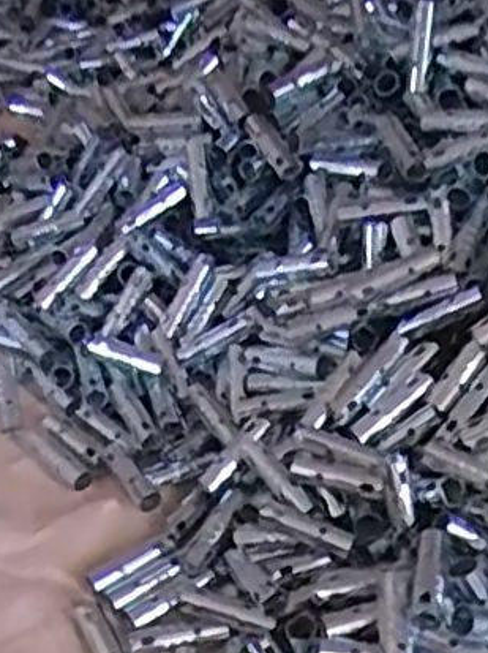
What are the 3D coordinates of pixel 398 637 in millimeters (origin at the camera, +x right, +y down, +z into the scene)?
(51, 103, 309)

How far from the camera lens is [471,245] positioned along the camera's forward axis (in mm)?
408

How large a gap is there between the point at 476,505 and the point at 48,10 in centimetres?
50.4

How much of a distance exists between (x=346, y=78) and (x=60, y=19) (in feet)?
0.963

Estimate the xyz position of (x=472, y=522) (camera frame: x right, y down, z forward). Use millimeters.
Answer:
(84, 72, 350)

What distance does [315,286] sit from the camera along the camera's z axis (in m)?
0.422

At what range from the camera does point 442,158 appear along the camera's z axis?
420 millimetres

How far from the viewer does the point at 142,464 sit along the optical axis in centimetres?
41.6

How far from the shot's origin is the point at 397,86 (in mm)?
459

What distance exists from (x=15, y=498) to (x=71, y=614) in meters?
0.068

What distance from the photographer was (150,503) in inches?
15.59

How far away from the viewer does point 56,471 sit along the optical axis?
0.413 m

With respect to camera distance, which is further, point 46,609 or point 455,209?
point 455,209

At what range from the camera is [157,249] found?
0.461m

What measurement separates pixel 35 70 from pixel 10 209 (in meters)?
0.174

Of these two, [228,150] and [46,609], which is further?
[228,150]

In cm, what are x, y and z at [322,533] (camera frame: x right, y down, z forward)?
(3.0, 8.0, 36.1)

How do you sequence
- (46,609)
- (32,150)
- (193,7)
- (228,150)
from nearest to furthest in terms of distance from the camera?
(46,609), (228,150), (32,150), (193,7)

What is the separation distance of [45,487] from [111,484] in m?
0.030

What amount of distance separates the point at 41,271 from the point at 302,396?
6.21 inches

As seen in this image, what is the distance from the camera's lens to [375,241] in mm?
420

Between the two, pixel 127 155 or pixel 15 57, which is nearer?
pixel 127 155

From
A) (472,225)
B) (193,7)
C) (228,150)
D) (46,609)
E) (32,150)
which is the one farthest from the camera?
(193,7)
